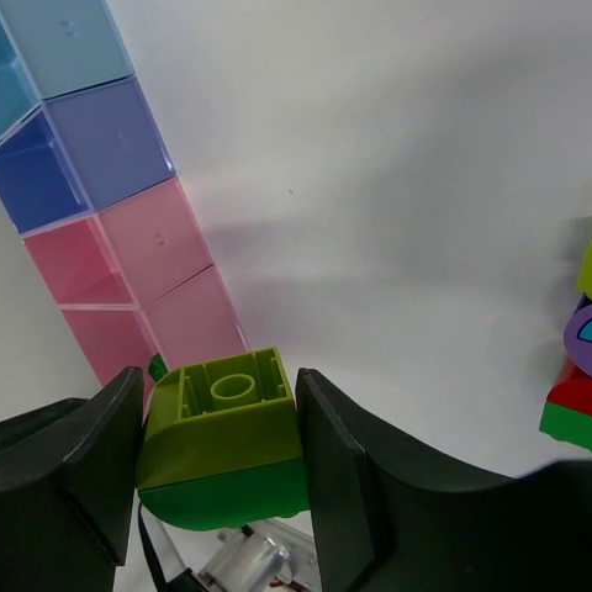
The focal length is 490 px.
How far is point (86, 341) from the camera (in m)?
0.487
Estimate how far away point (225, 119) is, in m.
0.305
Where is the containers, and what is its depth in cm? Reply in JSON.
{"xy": [93, 160], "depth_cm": 32.1}
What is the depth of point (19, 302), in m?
0.721
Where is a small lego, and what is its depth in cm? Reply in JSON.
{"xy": [225, 459], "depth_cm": 12.7}
